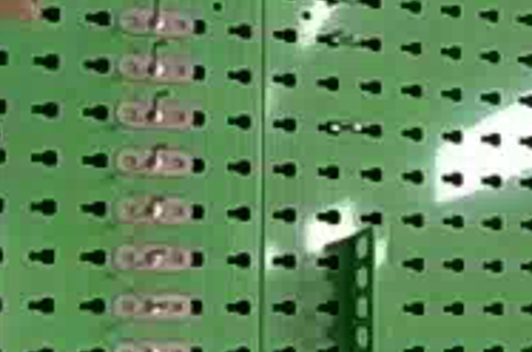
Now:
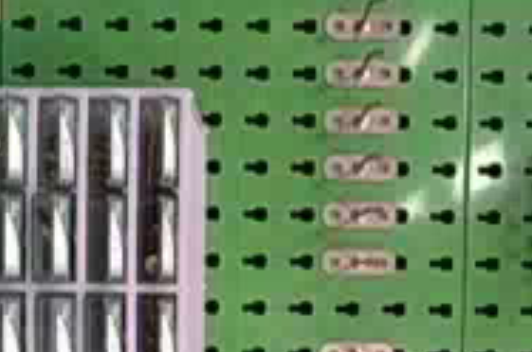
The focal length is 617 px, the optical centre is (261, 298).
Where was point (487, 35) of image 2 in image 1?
[279, 130]
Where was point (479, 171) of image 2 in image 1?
[274, 262]
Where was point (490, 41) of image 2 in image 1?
[282, 135]
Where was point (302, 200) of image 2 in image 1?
[93, 290]
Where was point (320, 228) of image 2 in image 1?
[111, 320]
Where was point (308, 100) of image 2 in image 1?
[99, 191]
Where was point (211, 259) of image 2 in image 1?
out of view
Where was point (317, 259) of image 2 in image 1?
out of view
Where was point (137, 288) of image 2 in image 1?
out of view
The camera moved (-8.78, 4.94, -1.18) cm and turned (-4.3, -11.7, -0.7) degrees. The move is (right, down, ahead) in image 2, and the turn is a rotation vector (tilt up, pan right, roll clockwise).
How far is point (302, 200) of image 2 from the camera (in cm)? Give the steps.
Match in image 1: (93, 290)
Lens distortion: small
Without the rotation = (93, 290) rotated by (4.3, 11.7, 0.7) degrees = (223, 243)
Parallax in x = 223 - 302 = -79 px
Pixels from centre = 223 - 261 = -38 px
Depth = (focal length * move right - pixels from centre * move ahead) / parallax = (617 * (-8.78) - (-38) * (-1.18)) / (-79) = (-5417.26 - 44.84) / (-79) = -5462.1 / (-79) = 69.1 cm
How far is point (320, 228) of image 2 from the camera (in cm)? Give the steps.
Match in image 1: (111, 320)
Lens distortion: small
Without the rotation = (111, 320) rotated by (4.3, 11.7, 0.7) degrees = (240, 273)
Parallax in x = 240 - 320 = -80 px
Pixels from centre = 240 - 261 = -21 px
Depth = (focal length * move right - pixels from centre * move ahead) / parallax = (617 * (-8.78) - (-21) * (-1.18)) / (-80) = (-5417.26 - 24.78) / (-80) = -5442.04 / (-80) = 68.0 cm
